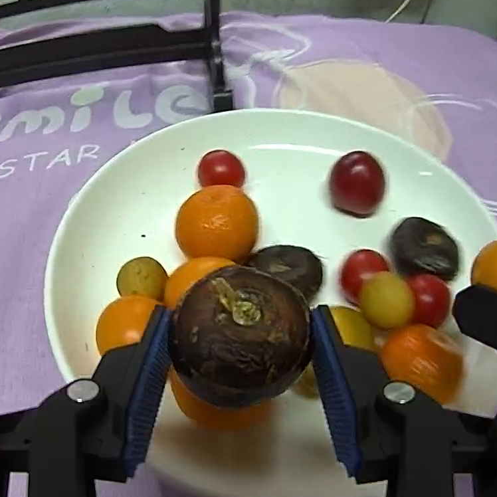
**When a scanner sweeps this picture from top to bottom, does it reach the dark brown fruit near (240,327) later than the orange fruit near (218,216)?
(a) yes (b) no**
(a)

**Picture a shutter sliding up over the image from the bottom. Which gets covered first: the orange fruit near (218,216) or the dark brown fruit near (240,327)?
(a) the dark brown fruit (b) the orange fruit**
(a)

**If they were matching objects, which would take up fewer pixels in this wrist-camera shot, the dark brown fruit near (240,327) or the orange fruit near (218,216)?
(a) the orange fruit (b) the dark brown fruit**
(a)

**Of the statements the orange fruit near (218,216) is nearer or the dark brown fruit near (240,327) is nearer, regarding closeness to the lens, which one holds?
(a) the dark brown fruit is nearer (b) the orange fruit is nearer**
(a)

